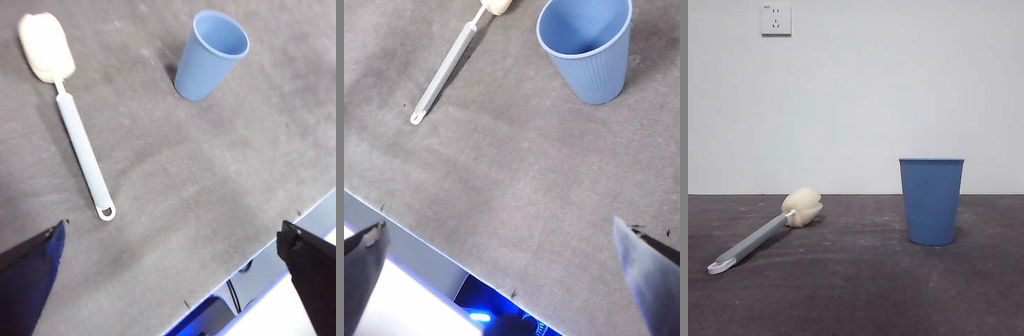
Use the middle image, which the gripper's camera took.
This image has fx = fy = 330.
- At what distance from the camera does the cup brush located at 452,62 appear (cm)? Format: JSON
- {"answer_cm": 47.3}
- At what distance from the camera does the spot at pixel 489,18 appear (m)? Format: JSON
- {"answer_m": 0.484}
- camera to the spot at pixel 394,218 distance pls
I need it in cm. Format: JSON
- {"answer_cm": 43.1}
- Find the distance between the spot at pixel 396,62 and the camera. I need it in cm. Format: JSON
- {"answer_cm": 52.8}
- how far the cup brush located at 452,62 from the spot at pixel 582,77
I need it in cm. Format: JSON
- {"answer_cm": 23.2}
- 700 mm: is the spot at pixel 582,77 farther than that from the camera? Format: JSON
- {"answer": false}
